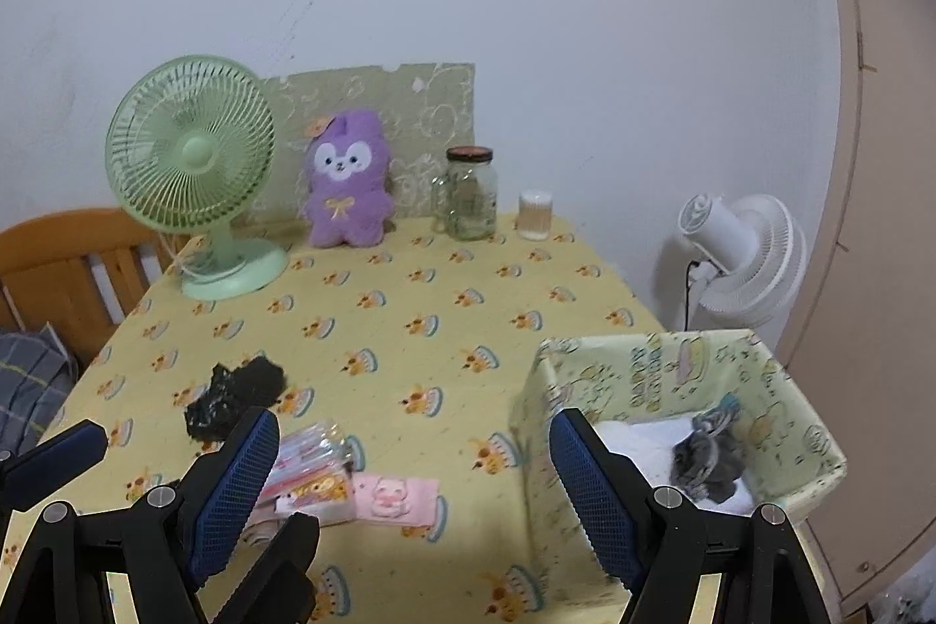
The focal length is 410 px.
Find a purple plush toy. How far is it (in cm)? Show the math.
Pixel: (348, 205)
Edge pixels: (309, 179), (385, 178)
Size in the image = √((385 - 309)² + (179 - 178)²) = 76 px
Physical size ≈ 11.8 cm
Depth = focal length · physical size / size in the image = 410 · 11.8 / 76 = 63.7 cm
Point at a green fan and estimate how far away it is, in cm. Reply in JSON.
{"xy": [190, 137], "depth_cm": 36.7}
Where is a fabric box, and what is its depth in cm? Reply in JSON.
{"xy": [660, 375], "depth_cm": 25.9}
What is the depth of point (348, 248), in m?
0.63
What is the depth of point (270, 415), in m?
0.11
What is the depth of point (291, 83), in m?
0.59
